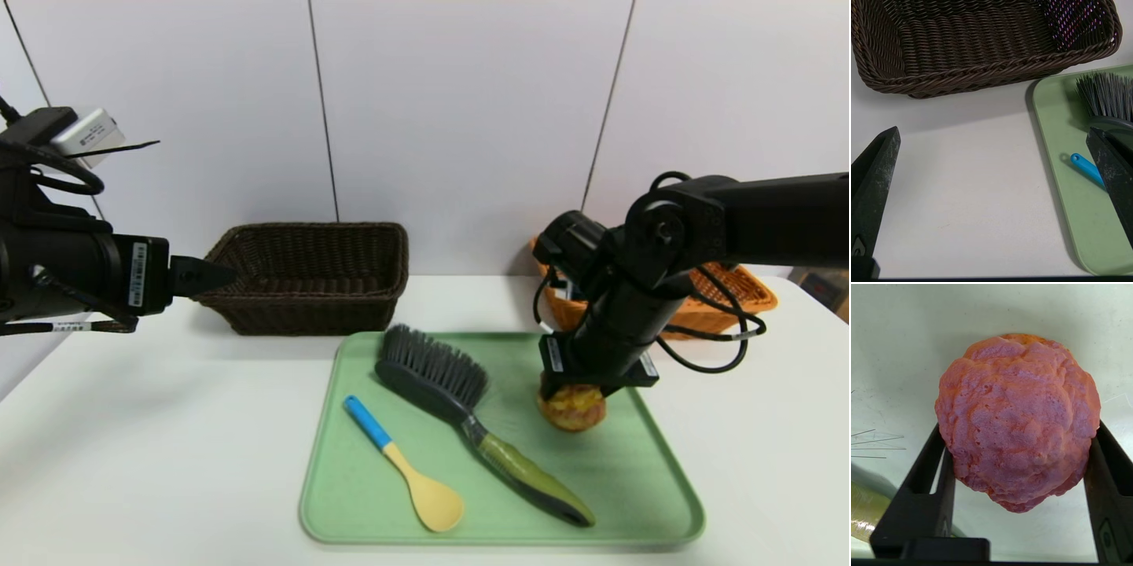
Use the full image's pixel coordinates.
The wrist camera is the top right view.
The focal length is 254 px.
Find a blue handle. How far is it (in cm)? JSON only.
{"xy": [1086, 168], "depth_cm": 31.7}
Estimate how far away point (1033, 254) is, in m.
0.305
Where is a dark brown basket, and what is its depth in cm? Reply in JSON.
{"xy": [979, 43], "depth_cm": 38.4}
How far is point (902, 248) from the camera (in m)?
0.305
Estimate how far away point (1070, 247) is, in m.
0.307
